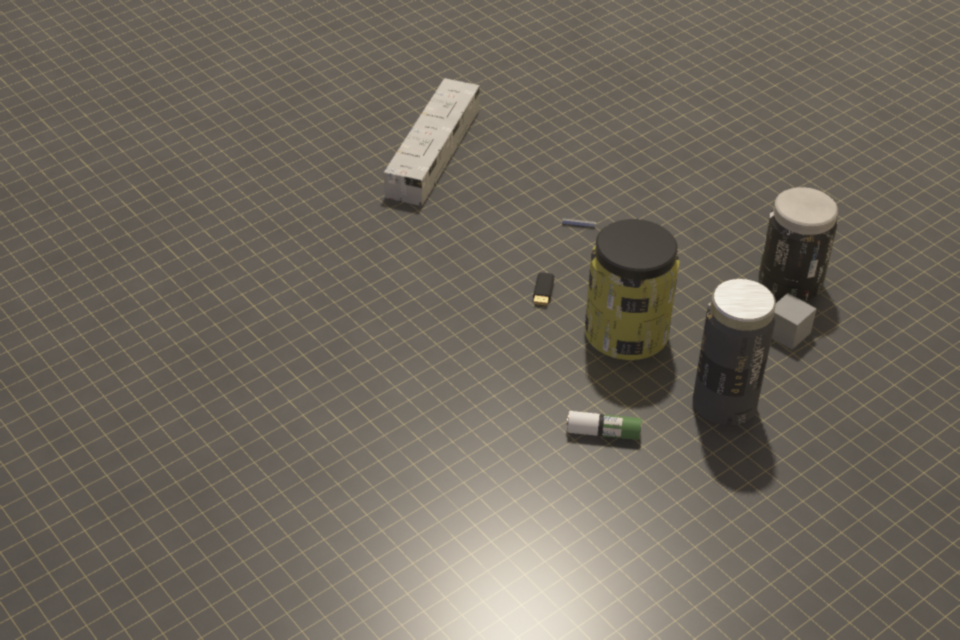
- the jar seen at (798, 243) further than 0.8 m from cam
True or false?
- true
- What's the spatial distance between the battery seen at (604, 425) and the jar seen at (798, 243) in metres? A rough figure will do. Reply in plain English.
- About 0.3 m, straight-line.
- Tell me the distance from the camera to the block seen at (792, 321). Measure in metres. A rough figure will do. Reply in plain English.
- It's 1.5 m away.
- What's the range from the camera to the battery seen at (604, 425) in metres? A rough figure will do. Reply in plain English.
- 1.4 m, roughly.
